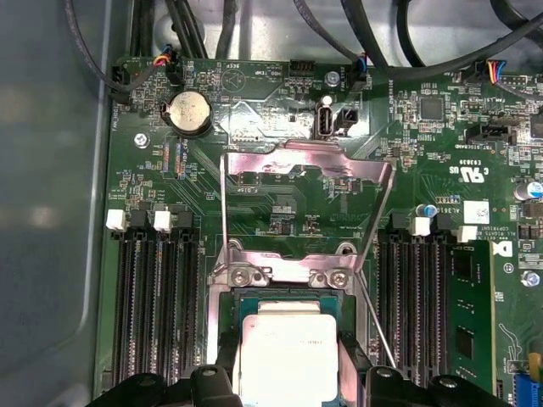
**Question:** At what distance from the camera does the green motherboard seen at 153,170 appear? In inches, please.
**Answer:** About 6.5 in.

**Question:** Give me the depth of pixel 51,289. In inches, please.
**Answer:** The depth is 5.0 in.

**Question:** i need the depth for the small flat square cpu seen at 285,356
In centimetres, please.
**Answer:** It's 14.9 cm away.

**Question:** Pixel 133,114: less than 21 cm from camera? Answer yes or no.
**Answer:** yes

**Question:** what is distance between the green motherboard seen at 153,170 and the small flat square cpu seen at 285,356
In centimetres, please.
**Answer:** ~10.8 cm

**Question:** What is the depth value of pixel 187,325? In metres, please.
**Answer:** Looks like 0.158 m.

